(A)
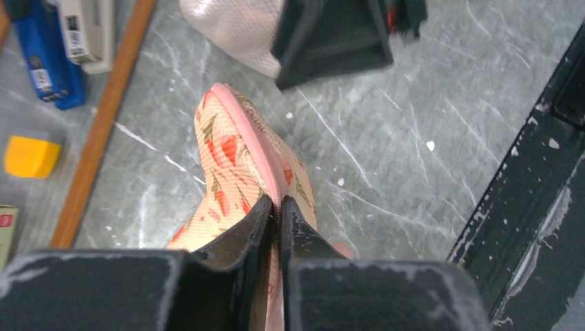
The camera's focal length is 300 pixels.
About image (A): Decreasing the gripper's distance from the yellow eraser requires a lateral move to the left.
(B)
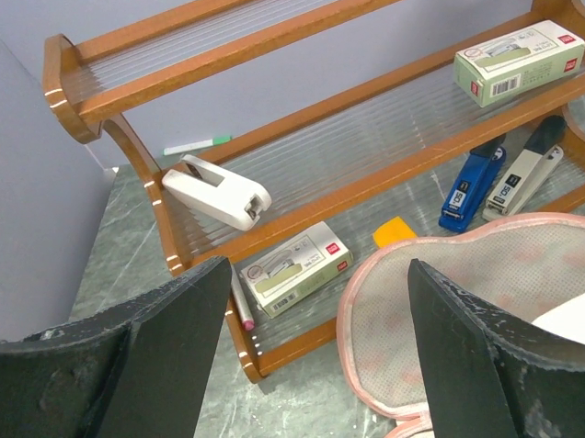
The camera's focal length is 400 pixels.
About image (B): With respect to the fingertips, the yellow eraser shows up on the right side of the frame.
